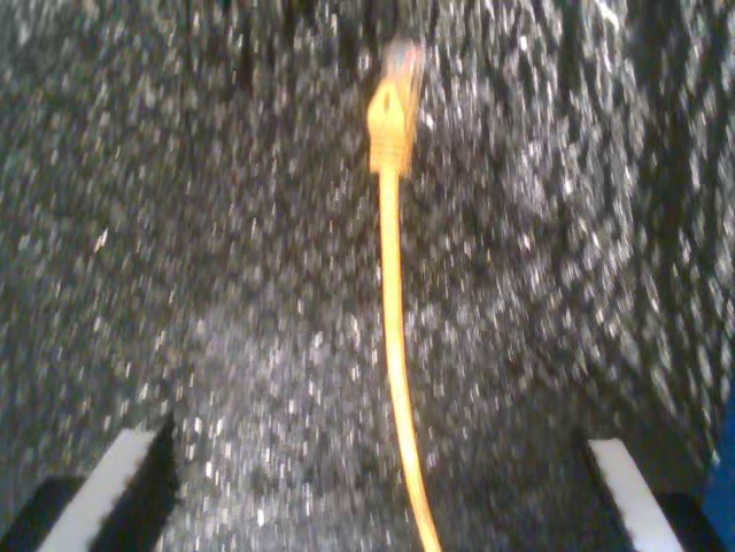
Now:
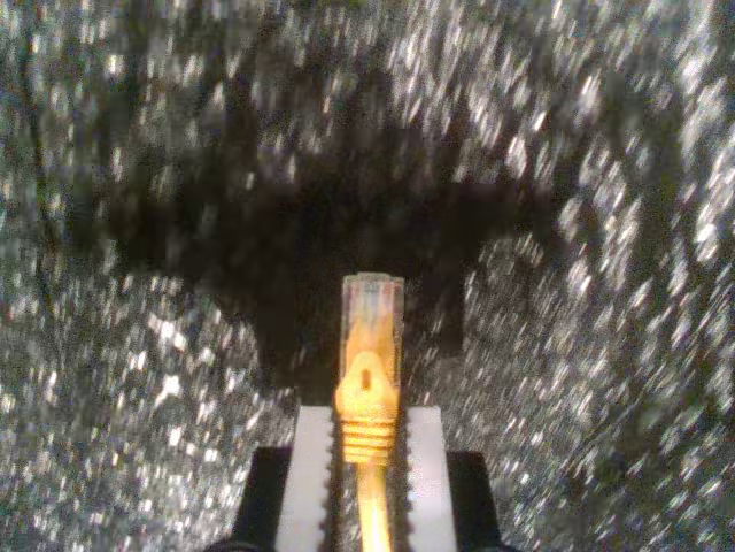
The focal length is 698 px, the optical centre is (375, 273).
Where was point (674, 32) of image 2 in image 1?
out of view
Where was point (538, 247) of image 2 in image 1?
[492, 94]
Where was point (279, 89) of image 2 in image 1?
out of view
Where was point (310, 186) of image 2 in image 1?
[345, 45]
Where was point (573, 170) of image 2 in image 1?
[513, 40]
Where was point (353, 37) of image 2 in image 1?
out of view
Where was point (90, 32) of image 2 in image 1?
out of view
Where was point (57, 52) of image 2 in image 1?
out of view
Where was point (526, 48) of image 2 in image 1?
out of view
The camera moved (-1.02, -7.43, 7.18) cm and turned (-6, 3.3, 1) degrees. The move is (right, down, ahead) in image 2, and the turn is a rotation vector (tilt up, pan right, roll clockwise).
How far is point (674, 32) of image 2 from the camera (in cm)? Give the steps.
Match in image 1: out of view, so can't triangulate
Estimated depth: about 12.9 cm
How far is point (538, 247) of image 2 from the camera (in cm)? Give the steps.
Match in image 1: (492, 94)
Lens distortion: small
With the camera's turn undone = (492, 94) rotated by (6, -3.3, -1) degrees = (450, 14)
Disparity in y = 14 - 247 = -233 px
Pixels from centre = 14 - 273 = -259 px
Depth = (focal length * move down - pixels from centre * move ahead) / disparity = (698 * (-7.43) - (-259) * 7.18) / (-233) = (-5186.14 - (-1859.62)) / (-233) = -3326.52 / (-233) = 14.3 cm
